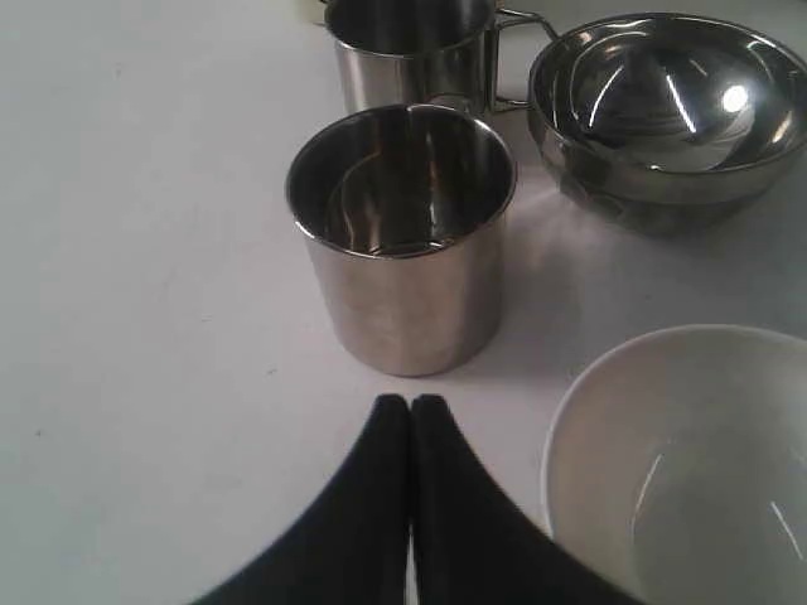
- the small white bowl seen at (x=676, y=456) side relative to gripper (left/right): right
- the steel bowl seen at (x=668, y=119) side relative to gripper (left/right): right
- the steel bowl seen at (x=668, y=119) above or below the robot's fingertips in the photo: above
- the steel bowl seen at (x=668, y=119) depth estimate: 0.30 m
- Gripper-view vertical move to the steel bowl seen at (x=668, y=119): up
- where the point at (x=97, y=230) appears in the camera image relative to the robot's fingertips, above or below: above
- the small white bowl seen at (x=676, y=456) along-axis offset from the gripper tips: 0.08 m
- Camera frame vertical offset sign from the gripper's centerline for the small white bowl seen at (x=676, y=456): down
